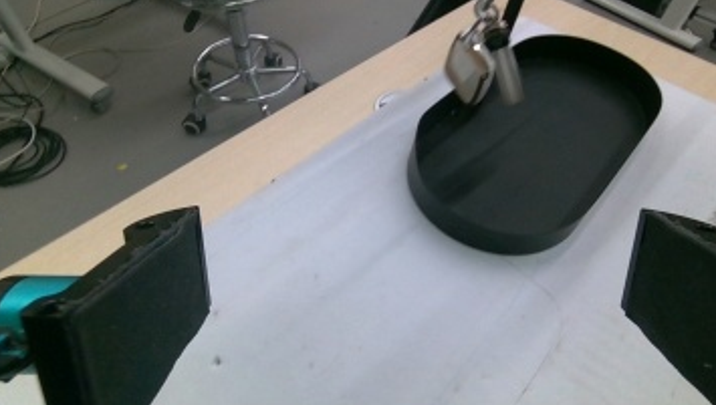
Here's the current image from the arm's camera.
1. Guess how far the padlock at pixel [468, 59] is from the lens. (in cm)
It's about 33.7 cm away.
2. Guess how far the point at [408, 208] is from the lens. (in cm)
It's about 35.3 cm away.
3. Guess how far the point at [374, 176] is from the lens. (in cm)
It's about 37.4 cm away.
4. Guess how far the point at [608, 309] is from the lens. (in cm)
It's about 30.3 cm away.
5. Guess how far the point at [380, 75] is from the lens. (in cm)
It's about 49.4 cm away.
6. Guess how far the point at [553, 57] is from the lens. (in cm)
It's about 48.1 cm away.
